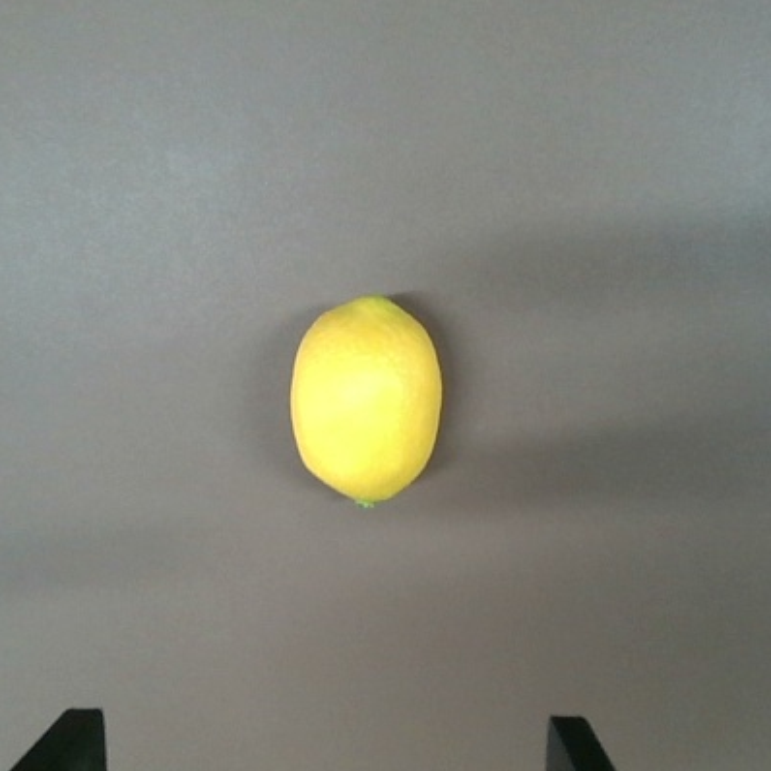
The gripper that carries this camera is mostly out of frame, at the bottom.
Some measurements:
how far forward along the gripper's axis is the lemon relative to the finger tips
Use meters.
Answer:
0.133 m
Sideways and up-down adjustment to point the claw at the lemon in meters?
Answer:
Right: 0.007 m, up: 0.084 m
